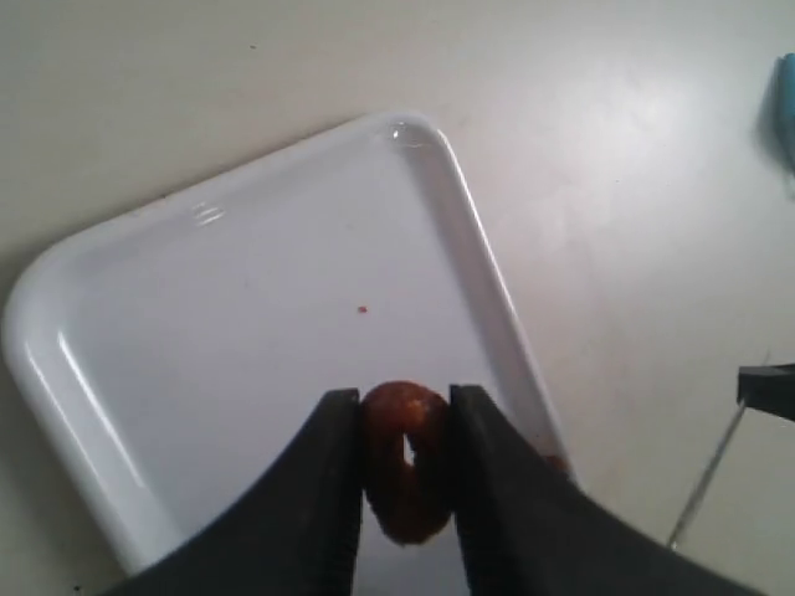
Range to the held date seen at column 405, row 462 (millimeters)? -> Roughly 109 millimeters.
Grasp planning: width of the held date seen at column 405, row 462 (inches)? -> Approximately 0.6 inches.
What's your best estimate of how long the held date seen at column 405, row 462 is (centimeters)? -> It's 2.8 centimeters long.
